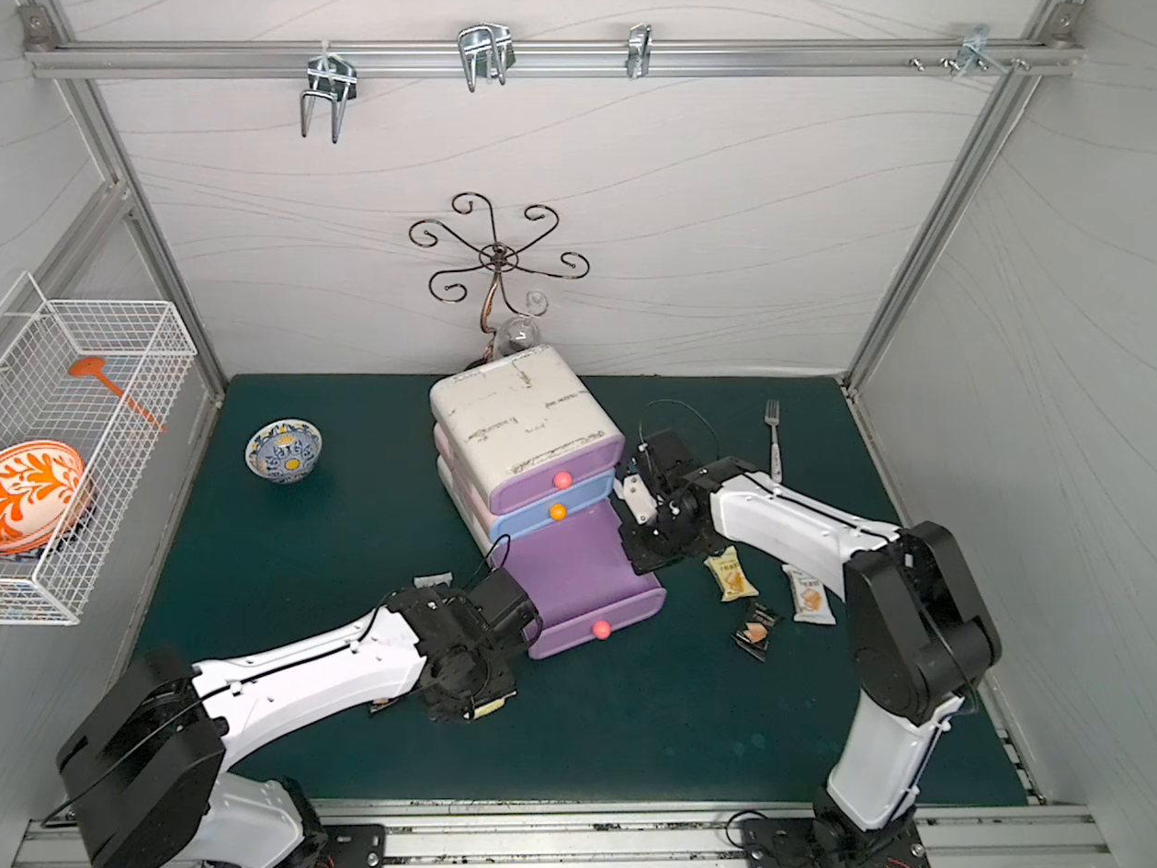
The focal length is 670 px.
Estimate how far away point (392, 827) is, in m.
0.78
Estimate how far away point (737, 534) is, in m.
0.67
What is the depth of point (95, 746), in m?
0.44
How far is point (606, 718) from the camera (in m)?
0.85
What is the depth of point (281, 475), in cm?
107.4
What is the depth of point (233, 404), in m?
1.21
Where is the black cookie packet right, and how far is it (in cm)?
(754, 635), 91.0 cm
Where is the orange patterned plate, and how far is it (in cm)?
(27, 495), 65.2 cm
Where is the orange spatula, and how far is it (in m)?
(90, 365), 0.794 m
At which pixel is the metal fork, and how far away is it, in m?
(773, 411), 1.197 m
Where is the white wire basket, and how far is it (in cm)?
(36, 444), 64.3 cm
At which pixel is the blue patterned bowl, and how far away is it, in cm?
(282, 451), 110.3 cm
